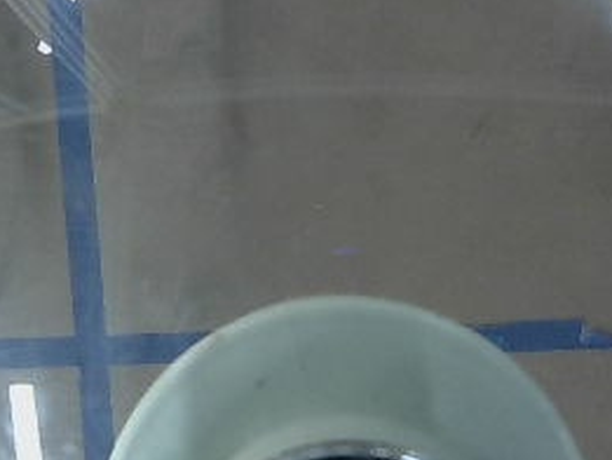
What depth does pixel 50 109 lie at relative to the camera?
0.968ft

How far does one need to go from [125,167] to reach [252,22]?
5.9 cm

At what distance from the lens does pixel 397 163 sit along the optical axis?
1.088ft

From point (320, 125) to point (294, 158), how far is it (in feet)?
0.043

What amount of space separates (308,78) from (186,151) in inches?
1.67

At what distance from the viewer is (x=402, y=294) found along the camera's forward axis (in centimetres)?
34.0

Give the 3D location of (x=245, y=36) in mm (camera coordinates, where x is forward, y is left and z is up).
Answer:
(303, 17, 55)

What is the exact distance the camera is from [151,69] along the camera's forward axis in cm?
30.2

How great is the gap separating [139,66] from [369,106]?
0.230 feet

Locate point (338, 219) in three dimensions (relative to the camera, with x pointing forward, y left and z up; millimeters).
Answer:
(335, -10, 3)

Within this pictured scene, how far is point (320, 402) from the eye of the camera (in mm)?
161

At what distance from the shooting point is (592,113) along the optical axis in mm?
327

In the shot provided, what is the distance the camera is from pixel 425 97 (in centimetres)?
32.3

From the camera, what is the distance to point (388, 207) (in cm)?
33.5

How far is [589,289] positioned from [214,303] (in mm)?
116

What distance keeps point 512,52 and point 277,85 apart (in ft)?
0.225

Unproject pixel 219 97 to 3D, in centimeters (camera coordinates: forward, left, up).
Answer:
(31.6, 2.6, 3.9)

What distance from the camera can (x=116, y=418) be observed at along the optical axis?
0.336 meters
